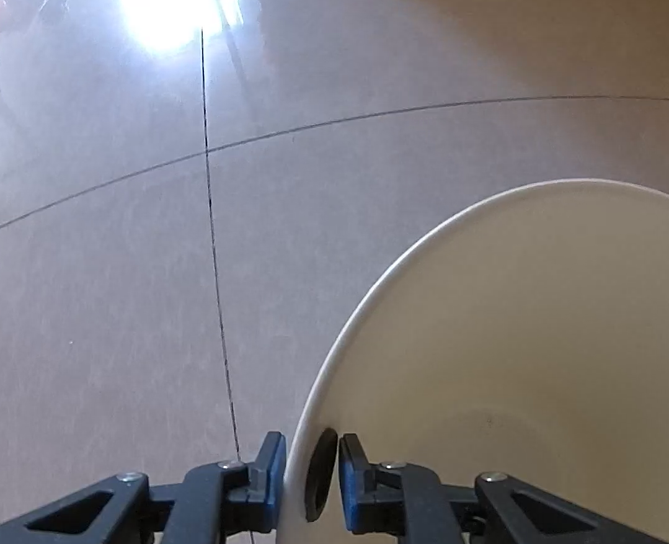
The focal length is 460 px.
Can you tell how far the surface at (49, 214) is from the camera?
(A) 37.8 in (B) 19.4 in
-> B
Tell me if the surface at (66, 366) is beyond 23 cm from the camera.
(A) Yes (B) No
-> A
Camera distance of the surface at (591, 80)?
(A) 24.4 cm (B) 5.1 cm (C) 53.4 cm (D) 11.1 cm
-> C
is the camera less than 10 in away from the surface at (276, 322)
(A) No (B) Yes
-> A
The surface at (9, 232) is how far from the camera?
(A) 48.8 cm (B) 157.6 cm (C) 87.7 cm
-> A
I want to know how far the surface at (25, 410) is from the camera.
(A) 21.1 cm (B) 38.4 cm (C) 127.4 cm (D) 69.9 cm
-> B
